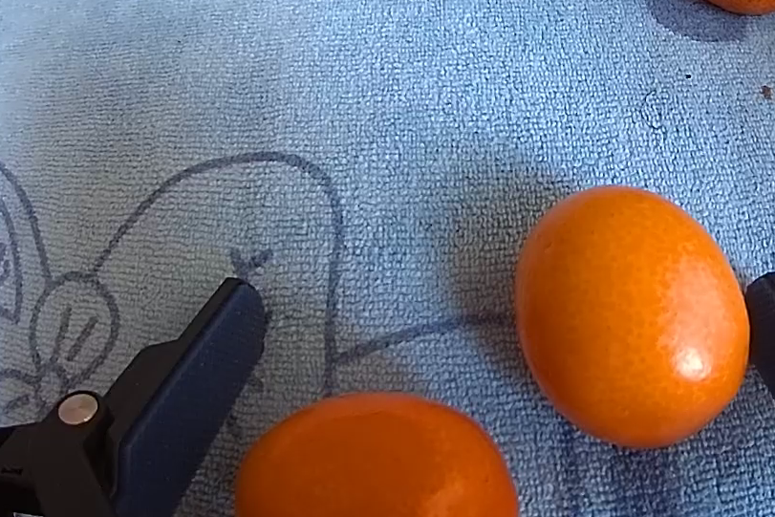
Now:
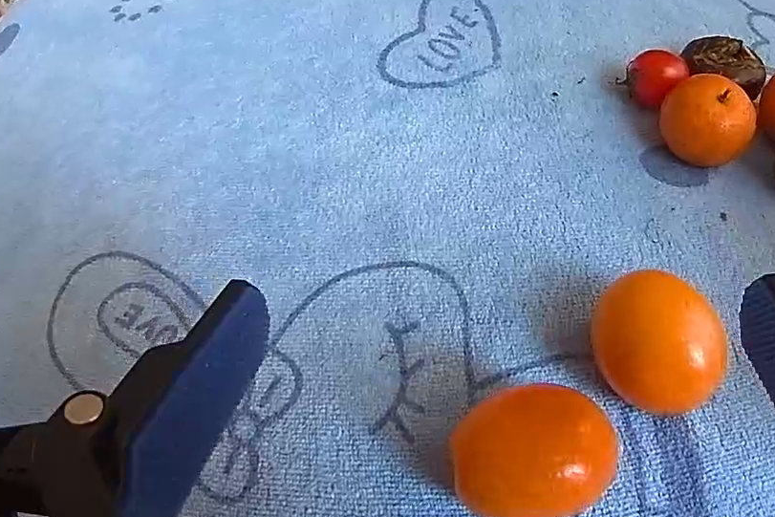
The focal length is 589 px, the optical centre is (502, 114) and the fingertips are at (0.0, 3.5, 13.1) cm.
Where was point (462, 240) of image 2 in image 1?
[352, 118]
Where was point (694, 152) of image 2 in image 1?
out of view
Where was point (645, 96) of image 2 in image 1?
out of view
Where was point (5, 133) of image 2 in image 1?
out of view
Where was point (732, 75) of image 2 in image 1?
out of view
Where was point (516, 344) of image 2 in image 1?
[406, 293]
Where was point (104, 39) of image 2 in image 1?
out of view
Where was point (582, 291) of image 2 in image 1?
[525, 206]
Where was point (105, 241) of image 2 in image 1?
out of view
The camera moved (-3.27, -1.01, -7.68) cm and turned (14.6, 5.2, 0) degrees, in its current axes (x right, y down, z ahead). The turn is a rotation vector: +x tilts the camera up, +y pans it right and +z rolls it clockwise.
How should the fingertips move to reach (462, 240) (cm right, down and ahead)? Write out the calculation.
Match in image 1: (352, 118)
Lens distortion: small
With the camera's turn undone = (352, 118) rotated by (-14.6, -5.2, 0) degrees = (287, 274)
Disparity in x = 287 - 462 = -175 px
Pixels from centre = 287 - 502 = -215 px
Depth = (focal length * move right - pixels from centre * move ahead) / disparity = (589 * (-3.27) - (-215) * (-7.68)) / (-175) = (-1926.03 - 1651.2) / (-175) = -3577.23 / (-175) = 20.4 cm
Right of the camera = (x - centre x) * depth / focal length = (462 - 502) * 20.4 / 589 = -1.4 cm
Down from the camera = (y - centre y) * depth / focal length = (240 - 114) * 20.4 / 589 = 4.4 cm
From the fingertips = (right, down, depth) - fingertips = (-1.4, 4.4, 20.4) - (0.0, 3.5, 13.1) = (-1.4, 0.9, 7.3) cm
If I closed now, would that point be between the fingertips? no
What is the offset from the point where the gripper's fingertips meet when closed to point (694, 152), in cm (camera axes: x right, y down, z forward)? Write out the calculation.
Match in image 1: out of view, so can't triangulate
Estimated depth ≈ 22.7 cm
Right of the camera ≈ 7.7 cm
Down from the camera ≈ 1.5 cm
From the fingertips = (right, down, depth) - fingertips = (7.7, 1.5, 22.7) - (0.0, 3.5, 13.1) = (7.7, -2.0, 9.6) cm
If I closed now, would that point be between the fingertips? no
